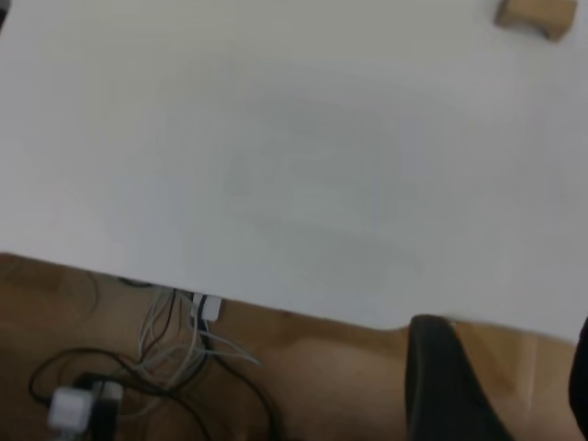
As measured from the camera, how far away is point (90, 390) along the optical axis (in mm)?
1356

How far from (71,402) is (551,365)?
1135 mm

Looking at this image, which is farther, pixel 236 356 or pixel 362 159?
pixel 236 356

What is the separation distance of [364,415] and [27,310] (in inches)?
33.94

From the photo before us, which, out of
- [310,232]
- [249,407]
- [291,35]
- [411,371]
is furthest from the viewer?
[249,407]

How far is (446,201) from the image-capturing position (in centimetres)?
49.0

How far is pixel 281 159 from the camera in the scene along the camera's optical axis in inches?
19.69

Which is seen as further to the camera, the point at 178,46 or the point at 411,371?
the point at 178,46

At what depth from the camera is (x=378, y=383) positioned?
134.6cm

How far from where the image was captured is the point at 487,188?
493mm

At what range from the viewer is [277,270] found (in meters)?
0.478

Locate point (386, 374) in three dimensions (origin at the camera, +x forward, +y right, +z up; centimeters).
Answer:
(135.0, 20.7, -35.3)

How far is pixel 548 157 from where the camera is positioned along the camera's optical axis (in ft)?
1.636

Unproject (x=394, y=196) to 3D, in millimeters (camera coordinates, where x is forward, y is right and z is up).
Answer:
(492, 83, 27)

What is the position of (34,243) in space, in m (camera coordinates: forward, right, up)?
(0.486, -0.227, -0.014)

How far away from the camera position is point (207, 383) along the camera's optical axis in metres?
1.355

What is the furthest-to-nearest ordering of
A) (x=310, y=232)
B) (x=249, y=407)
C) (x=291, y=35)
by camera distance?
(x=249, y=407) → (x=291, y=35) → (x=310, y=232)

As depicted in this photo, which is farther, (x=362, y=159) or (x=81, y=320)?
(x=81, y=320)

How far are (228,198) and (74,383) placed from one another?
42.29 inches

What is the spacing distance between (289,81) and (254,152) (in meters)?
0.076

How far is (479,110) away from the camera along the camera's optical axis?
51.0 cm

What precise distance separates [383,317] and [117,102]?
0.304 metres

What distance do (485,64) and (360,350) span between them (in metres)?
0.955
